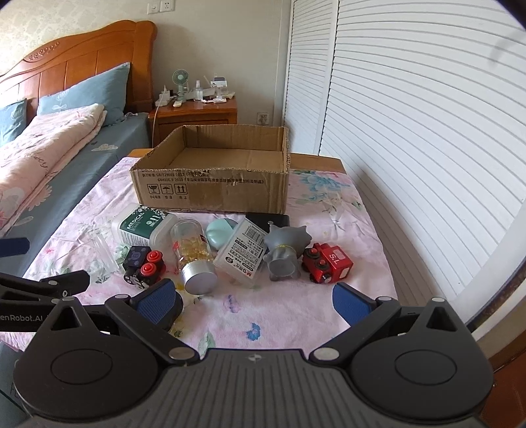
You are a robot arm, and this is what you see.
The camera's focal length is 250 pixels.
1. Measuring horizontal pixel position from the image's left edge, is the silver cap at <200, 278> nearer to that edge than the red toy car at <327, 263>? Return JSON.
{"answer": "yes"}
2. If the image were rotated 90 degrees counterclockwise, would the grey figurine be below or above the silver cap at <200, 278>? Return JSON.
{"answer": "above"}
